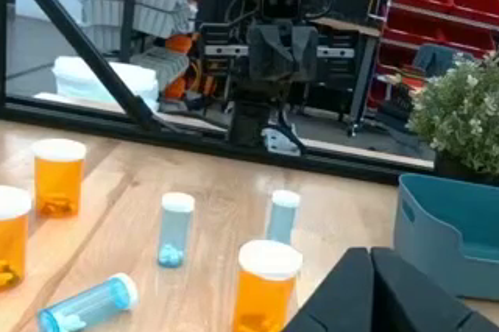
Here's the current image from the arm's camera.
Prompt: For alignment with the white cap seen at <272, 261>, what lateral step should the arm take?
Response: Left: 0.042 metres.

Prompt: Report the depth value at the white cap seen at <272, 261>.
Response: 0.354 metres.

